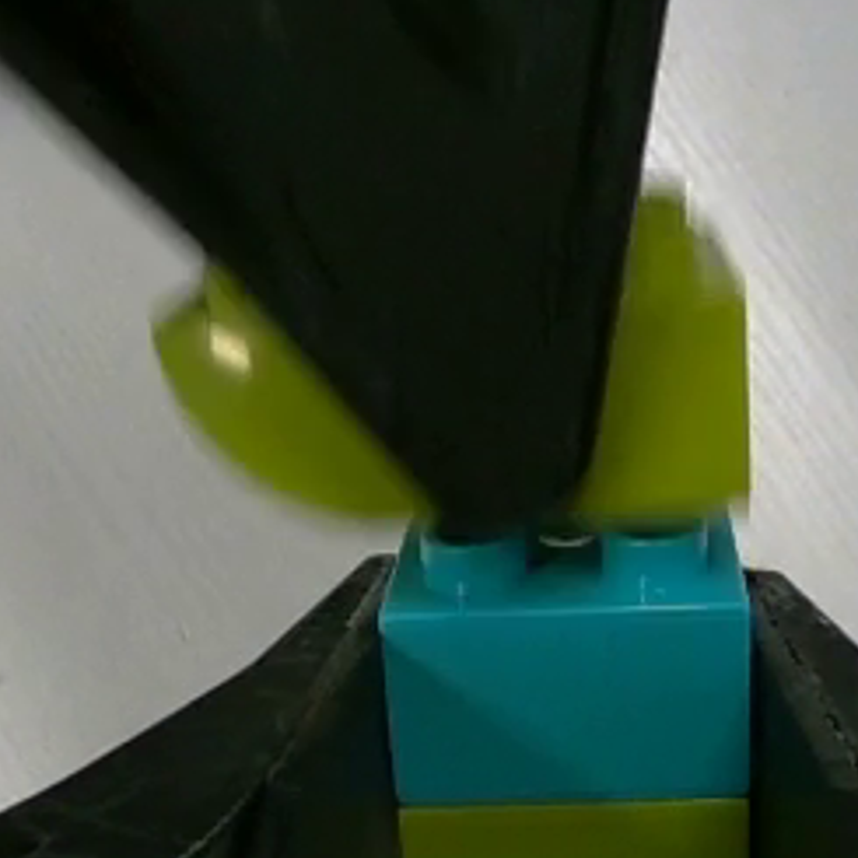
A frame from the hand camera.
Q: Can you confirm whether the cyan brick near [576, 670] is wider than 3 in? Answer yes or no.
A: No.
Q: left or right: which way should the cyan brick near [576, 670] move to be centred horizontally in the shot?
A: left
